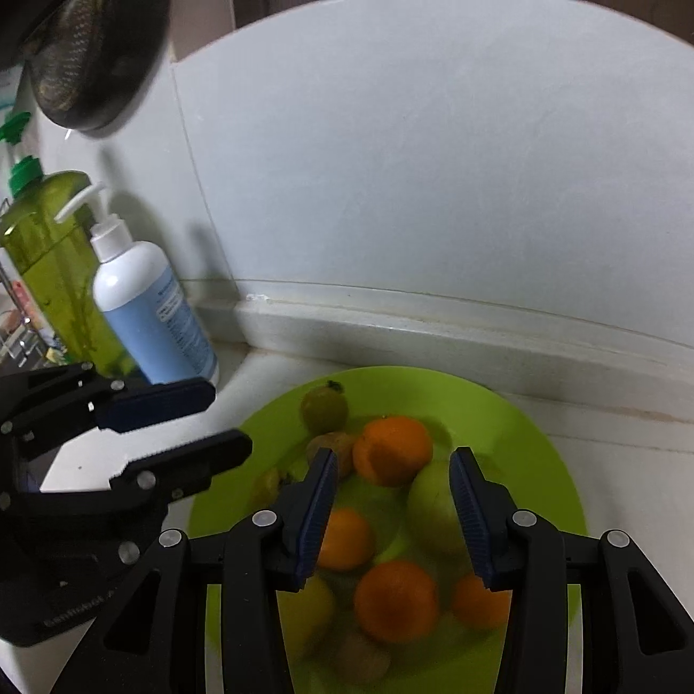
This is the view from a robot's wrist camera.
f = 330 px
To blur out the part of the lime green plate near (528, 427) for privacy, which half of the image should I blur, right or left?
right
For the quickest grab of the lime green plate near (528, 427), should the gripper parked at the left or right edge of the picture be used?
right
